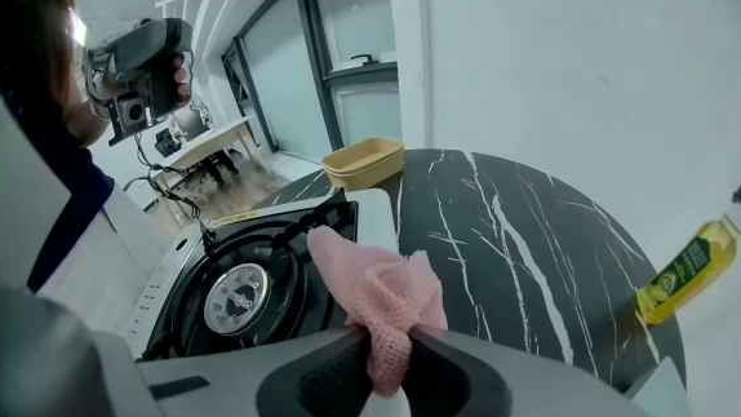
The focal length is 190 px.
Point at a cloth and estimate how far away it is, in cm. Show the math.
Position in the image: (378, 285)
Edge pixels: (347, 315), (436, 273)
Span in the image = √((436 - 347)² + (315 - 273)²) = 98 px
Actual span ≈ 5.4 cm
Distance = focal length · actual span / span in the image = 190 · 5.4 / 98 = 10.5 cm
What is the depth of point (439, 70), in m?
0.559
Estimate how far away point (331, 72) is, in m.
1.121
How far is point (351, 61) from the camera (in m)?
1.026
